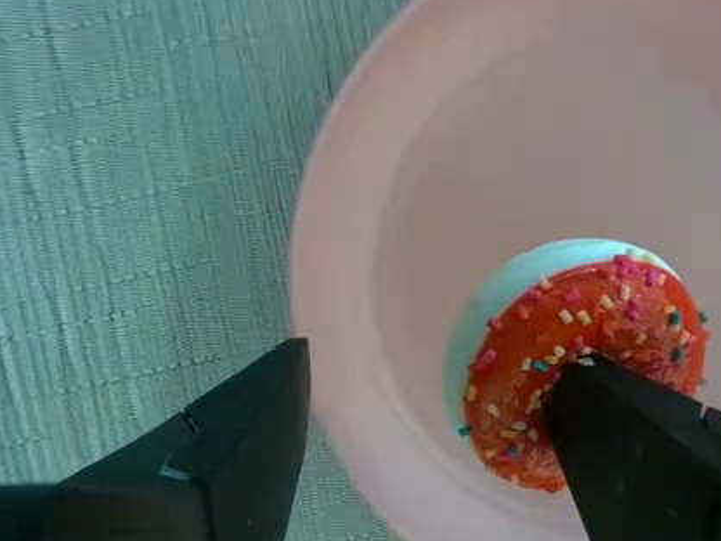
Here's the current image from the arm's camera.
Still short of the pale pink plate seen at (404, 189) after the jaws advance 20 centimetres straight ahead? No
Estimate the straight-line distance from the gripper tips to the red-iced sprinkled donut seen at (545, 332). Measure in centimeters. 2.6
Lateral offset, tool tip to the pale pink plate seen at (404, 189)? Measure in centimeters. Use signs: + is right. -0.4
